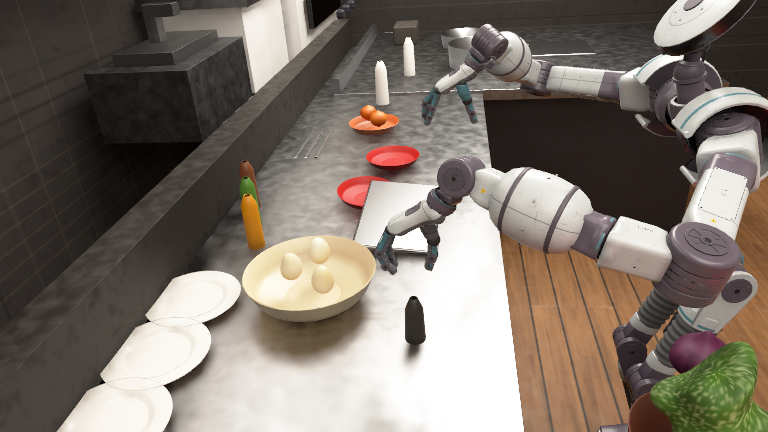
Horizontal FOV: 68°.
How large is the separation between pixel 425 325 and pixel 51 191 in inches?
80.41

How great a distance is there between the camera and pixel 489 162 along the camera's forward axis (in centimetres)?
232.4

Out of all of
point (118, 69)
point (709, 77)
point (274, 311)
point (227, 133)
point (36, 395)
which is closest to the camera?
point (36, 395)

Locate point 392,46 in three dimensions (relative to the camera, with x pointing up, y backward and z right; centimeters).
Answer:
(128.1, -431.5, 6.4)

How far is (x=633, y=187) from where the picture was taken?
3.408 meters

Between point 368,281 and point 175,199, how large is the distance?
66.4 cm

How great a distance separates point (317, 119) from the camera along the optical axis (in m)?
2.952

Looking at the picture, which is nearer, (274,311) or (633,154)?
(274,311)

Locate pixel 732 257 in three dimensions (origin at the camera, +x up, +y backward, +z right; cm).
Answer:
(-6.8, -93.0, 56.8)

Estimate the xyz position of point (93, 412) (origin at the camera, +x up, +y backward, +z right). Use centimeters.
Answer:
(-42.7, -124.1, -63.1)

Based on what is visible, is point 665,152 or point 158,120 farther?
point 665,152

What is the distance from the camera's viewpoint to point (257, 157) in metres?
2.374

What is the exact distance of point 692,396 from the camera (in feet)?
3.079

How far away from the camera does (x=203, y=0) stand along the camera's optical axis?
314.5 centimetres

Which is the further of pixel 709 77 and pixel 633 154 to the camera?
pixel 633 154

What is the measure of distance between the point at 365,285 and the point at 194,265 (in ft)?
2.042

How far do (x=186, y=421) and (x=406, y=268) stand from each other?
729 millimetres

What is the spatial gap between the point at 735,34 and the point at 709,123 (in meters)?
4.918

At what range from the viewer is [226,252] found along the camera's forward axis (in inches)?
71.84

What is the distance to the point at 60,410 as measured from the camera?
1.200 meters

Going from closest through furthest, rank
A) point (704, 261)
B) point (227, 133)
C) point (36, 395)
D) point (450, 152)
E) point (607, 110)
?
point (704, 261) → point (36, 395) → point (227, 133) → point (450, 152) → point (607, 110)

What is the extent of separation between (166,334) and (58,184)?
63.02 inches

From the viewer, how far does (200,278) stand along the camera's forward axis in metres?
1.667
